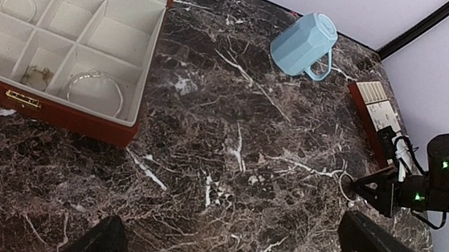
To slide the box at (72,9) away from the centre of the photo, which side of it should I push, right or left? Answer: right
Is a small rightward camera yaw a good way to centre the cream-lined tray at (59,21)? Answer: no
